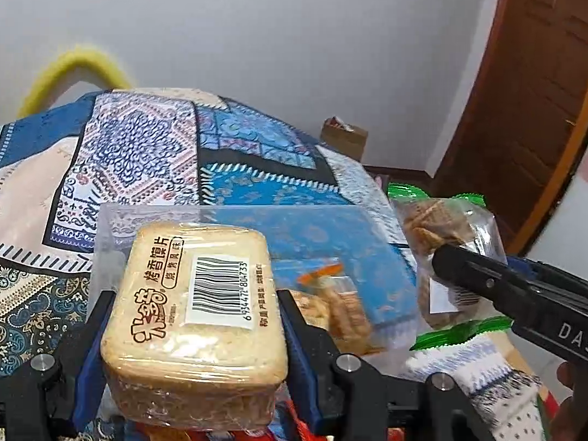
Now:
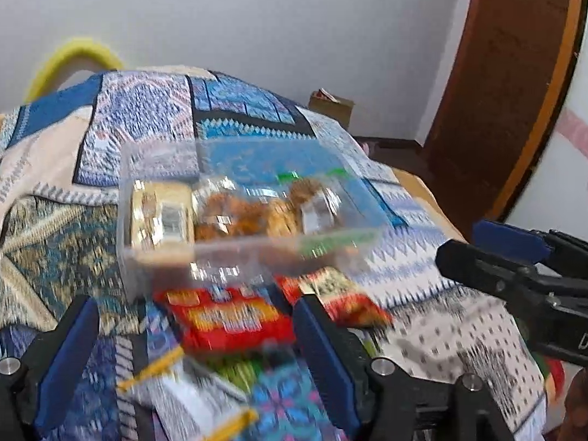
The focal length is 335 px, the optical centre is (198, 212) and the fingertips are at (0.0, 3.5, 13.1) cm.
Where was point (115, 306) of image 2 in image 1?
[85, 422]
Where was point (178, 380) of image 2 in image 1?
out of view
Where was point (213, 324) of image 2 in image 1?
out of view
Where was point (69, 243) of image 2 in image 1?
[35, 325]
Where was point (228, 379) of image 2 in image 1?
out of view
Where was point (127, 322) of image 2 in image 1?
out of view
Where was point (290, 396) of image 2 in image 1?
out of view
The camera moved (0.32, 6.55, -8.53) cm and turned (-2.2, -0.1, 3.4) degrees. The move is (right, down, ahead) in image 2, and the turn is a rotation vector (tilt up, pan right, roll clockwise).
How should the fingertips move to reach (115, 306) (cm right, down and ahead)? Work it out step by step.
In image 1: (85, 422)
Lens distortion: too large to triangulate
Depth by eye ≈ 29.2 cm
Right of the camera ≈ -7.6 cm
Down from the camera ≈ 8.6 cm
From the fingertips = (right, down, depth) - fingertips = (-7.6, 8.6, 29.2) - (0.0, 3.5, 13.1) = (-7.6, 5.1, 16.1) cm
Between the fingers? no
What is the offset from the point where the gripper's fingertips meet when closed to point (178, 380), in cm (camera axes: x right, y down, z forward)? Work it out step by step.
In image 1: out of view, so can't triangulate
Depth by eye ≈ 20.7 cm
Right of the camera ≈ -1.3 cm
Down from the camera ≈ 11.4 cm
From the fingertips = (right, down, depth) - fingertips = (-1.3, 11.4, 20.7) - (0.0, 3.5, 13.1) = (-1.3, 7.9, 7.6) cm
Between the fingers? no
